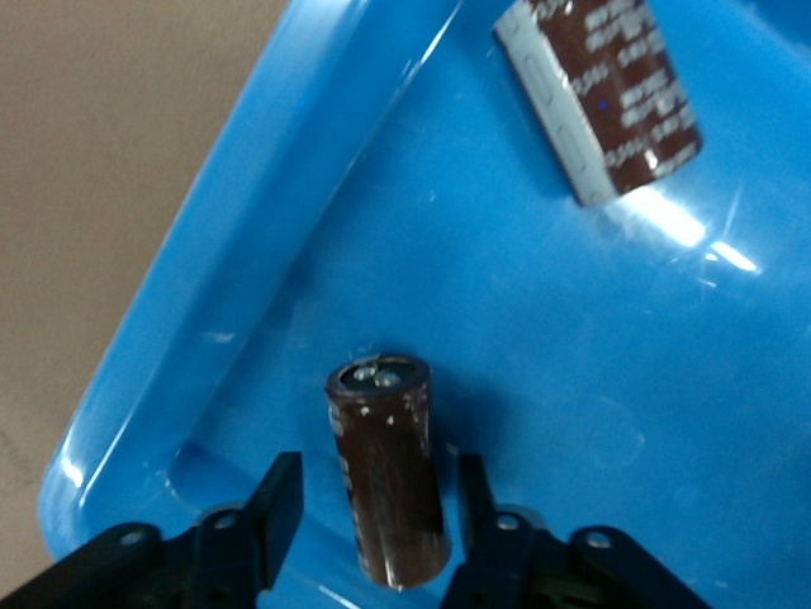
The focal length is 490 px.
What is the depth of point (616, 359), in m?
0.141
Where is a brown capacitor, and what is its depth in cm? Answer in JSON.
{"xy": [380, 432], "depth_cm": 12.2}
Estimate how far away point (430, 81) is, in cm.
12.2
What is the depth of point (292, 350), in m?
0.149
